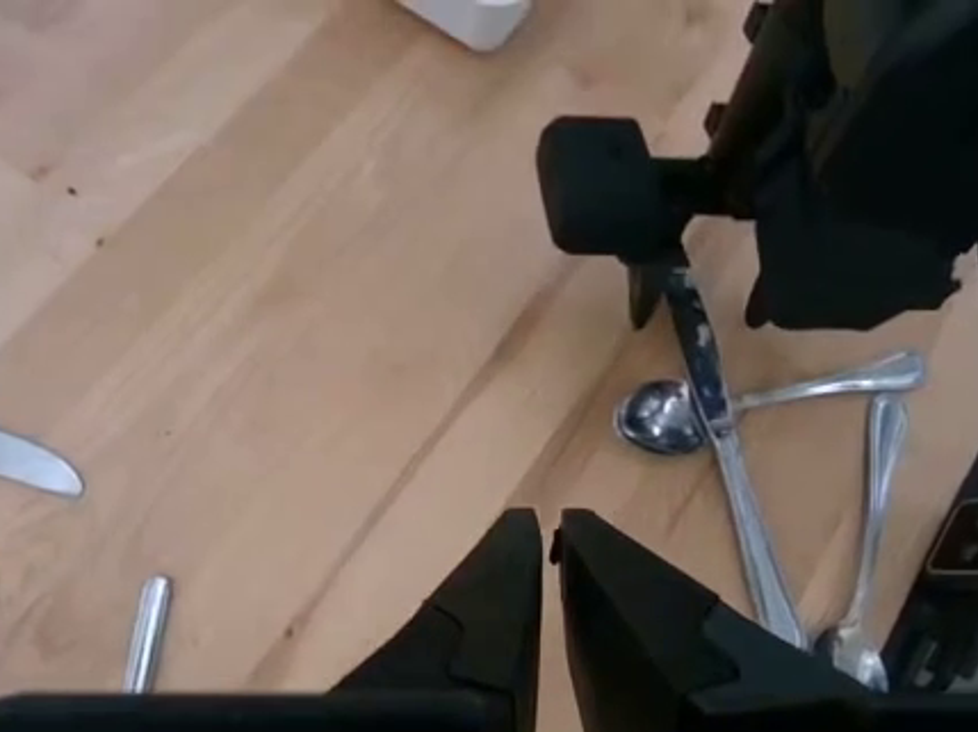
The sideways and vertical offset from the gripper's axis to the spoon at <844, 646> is 6 inches right and 6 inches down.
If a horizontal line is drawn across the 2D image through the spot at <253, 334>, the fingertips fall below it.
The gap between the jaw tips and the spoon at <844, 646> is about 11 inches.
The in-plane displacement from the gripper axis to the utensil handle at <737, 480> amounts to 5 inches right and 4 inches down.
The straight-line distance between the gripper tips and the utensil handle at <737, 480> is 11 inches.
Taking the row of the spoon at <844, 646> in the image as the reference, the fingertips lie above it.
